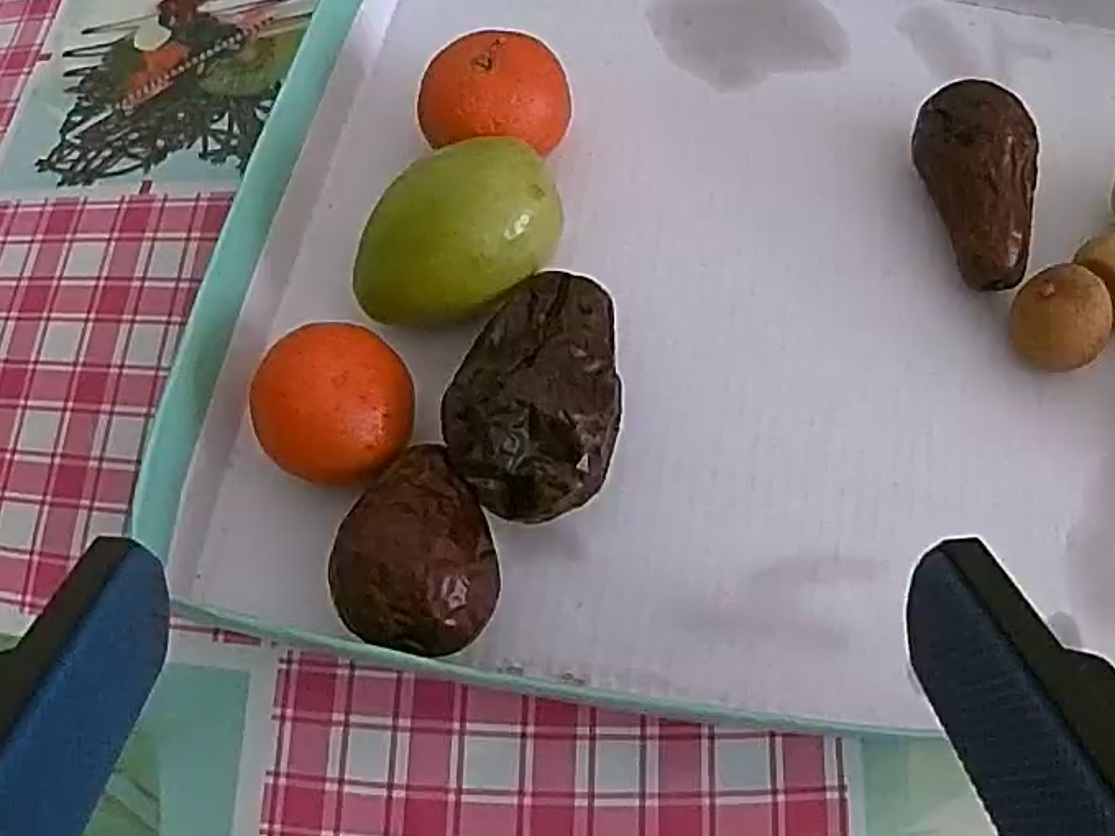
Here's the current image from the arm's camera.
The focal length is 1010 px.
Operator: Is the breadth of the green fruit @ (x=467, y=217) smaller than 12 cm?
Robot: yep
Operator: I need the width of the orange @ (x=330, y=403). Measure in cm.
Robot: roughly 3.6 cm
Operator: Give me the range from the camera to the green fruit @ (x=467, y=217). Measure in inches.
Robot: roughly 8.8 in
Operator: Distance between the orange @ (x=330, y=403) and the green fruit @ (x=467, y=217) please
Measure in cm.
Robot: roughly 5.1 cm
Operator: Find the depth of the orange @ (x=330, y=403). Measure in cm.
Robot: roughly 20.7 cm
